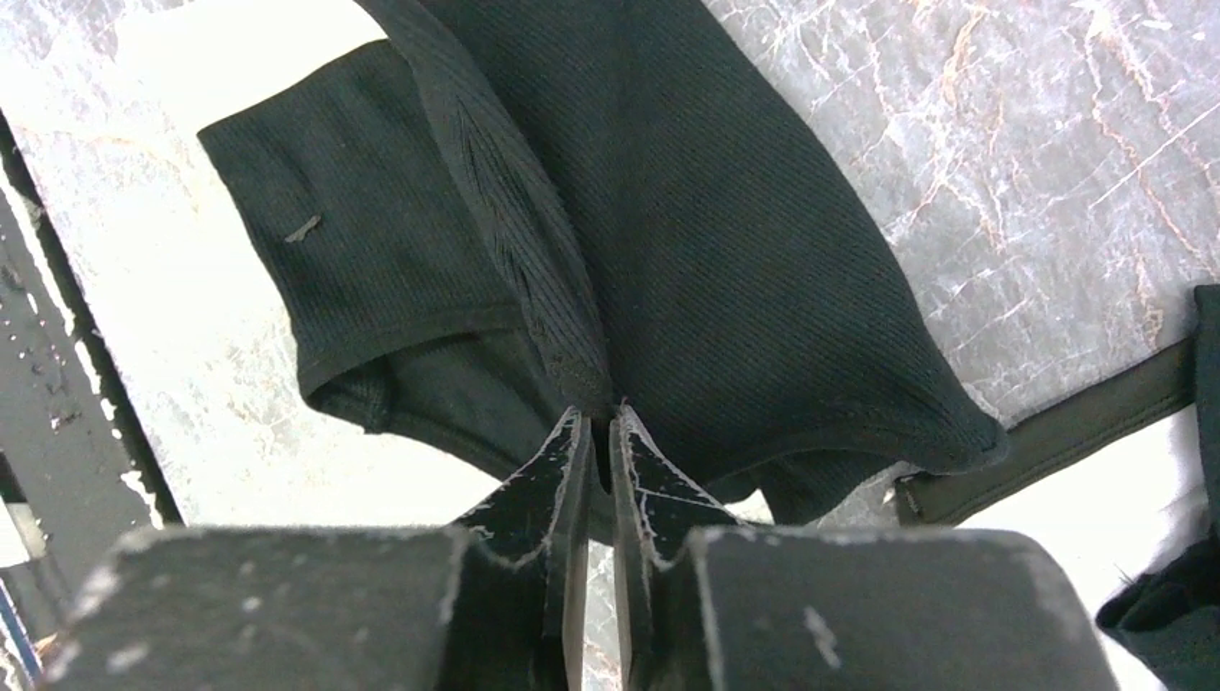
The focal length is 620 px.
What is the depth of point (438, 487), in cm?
20.4
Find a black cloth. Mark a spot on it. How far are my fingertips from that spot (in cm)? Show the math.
Where the fingertips would meet: pixel (600, 417), depth ≈ 15.0 cm
Black cloth: pixel (594, 241), depth ≈ 16.8 cm
Ahead = object depth - fingertip depth = 16.8 - 15.0 = 1.8 cm
Right of the fingertips ≈ -0.2 cm
Down from the fingertips ≈ -4.5 cm
Distance = √(ahead² + right² + down²) = √(1.8² + (-0.2)² + (-4.5)²) = 4.9 cm
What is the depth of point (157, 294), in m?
0.20
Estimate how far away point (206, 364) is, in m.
0.20
